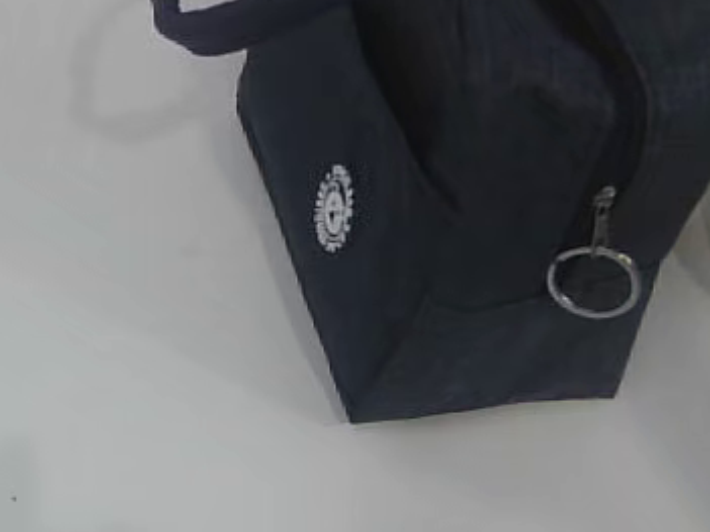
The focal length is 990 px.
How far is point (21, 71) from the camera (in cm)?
51.3
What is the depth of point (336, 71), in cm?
36.9
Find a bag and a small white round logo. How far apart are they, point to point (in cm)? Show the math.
Bag: at (496, 96), depth ≈ 28.5 cm
Small white round logo: at (334, 205), depth ≈ 38.6 cm
Difference across the image ≈ 4.0 cm
Depth difference = 38.6 - 28.5 = 10.1 cm
Distance = √(difference across the image² + depth difference²) = √(4.0² + 10.1²) = 10.9 cm
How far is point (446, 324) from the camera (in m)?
0.344
